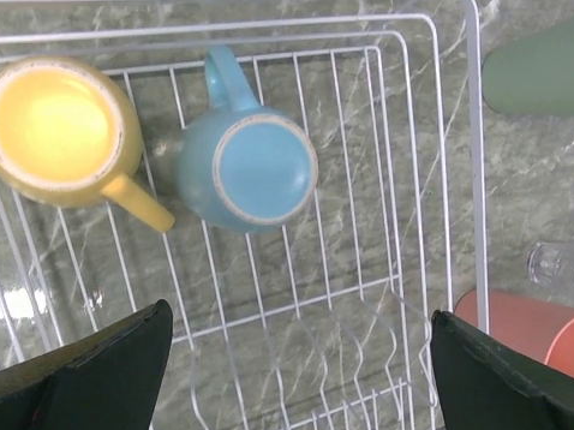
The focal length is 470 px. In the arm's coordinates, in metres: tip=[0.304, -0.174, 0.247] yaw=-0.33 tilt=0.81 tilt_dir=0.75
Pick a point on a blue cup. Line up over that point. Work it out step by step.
Blue cup: at (246, 166)
Going straight down, the gripper lands at: (176, 231)
Gap right in the picture: about 0.016 m
Gap up in the picture: about 0.048 m
Picture right, in the arm's axes = (cos(yaw), sin(yaw)) = (cos(-0.33), sin(-0.33)) = (0.946, -0.324)
Picture up, in the arm's axes = (-sin(yaw), cos(yaw)) = (0.324, 0.946)
Move = gap right * picture right + gap up * picture up = 0.016 * (0.946, -0.324) + 0.048 * (0.324, 0.946) = (0.031, 0.040) m
Target = tip + move = (0.304, -0.174) + (0.031, 0.040) = (0.335, -0.134) m
Length of the move = sqrt(0.031^2 + 0.040^2) = 0.051 m
Lined up already (within 0.02 m)? 0.051 >= 0.02, so no
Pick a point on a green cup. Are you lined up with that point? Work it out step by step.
Green cup: at (540, 66)
Going straight down, the gripper lands at: (176, 231)
Gap right in the picture: about 0.276 m
Gap up in the picture: about 0.132 m
Picture right, in the arm's axes = (cos(yaw), sin(yaw)) = (cos(-0.33), sin(-0.33)) = (0.946, -0.324)
Picture up, in the arm's axes = (-sin(yaw), cos(yaw)) = (0.324, 0.946)
Move = gap right * picture right + gap up * picture up = 0.276 * (0.946, -0.324) + 0.132 * (0.324, 0.946) = (0.304, 0.035) m
Target = tip + move = (0.304, -0.174) + (0.304, 0.035) = (0.608, -0.139) m
Length of the move = sqrt(0.304^2 + 0.035^2) = 0.306 m
Lined up (within 0.02 m)? 0.306 >= 0.02, so no
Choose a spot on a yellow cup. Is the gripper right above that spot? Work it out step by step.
Yellow cup: at (60, 133)
Going straight down, the gripper lands at: (176, 231)
Gap right in the picture: about -0.068 m
Gap up in the picture: about 0.061 m
Picture right, in the arm's axes = (cos(yaw), sin(yaw)) = (cos(-0.33), sin(-0.33)) = (0.946, -0.324)
Picture up, in the arm's axes = (-sin(yaw), cos(yaw)) = (0.324, 0.946)
Move = gap right * picture right + gap up * picture up = -0.068 * (0.946, -0.324) + 0.061 * (0.324, 0.946) = (-0.045, 0.080) m
Target = tip + move = (0.304, -0.174) + (-0.045, 0.080) = (0.259, -0.094) m
Length of the move = sqrt((-0.045)^2 + 0.080^2) = 0.092 m
Lined up (within 0.02 m)? 0.092 >= 0.02, so no
